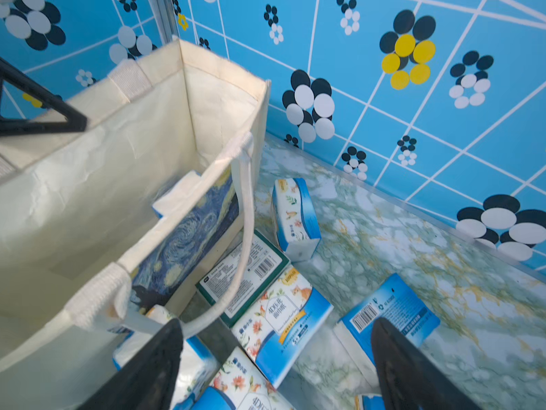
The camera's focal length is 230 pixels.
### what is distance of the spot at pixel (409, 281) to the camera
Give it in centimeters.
47.2

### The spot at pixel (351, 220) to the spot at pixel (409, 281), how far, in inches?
6.3

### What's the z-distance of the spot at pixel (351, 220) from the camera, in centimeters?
53.9

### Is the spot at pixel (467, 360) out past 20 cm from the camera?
yes

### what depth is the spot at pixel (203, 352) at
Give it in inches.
10.9

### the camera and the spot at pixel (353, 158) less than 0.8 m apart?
yes

